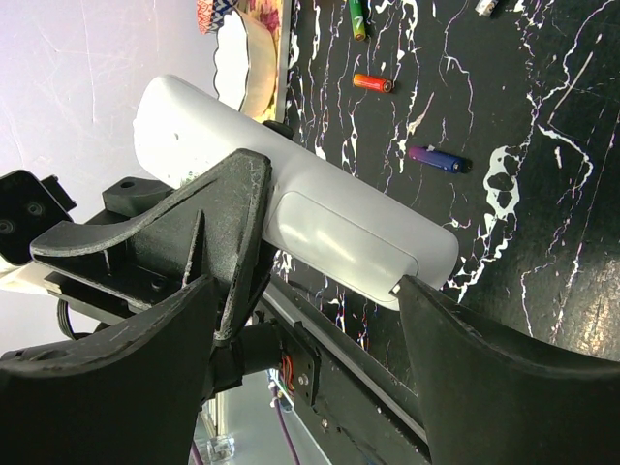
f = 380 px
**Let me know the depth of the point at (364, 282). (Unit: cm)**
15.3

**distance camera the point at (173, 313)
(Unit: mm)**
102

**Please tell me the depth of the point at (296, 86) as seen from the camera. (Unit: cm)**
44.6

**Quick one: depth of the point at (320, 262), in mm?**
155

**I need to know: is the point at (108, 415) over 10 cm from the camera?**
No

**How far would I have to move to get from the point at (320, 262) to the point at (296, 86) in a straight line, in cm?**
34.7

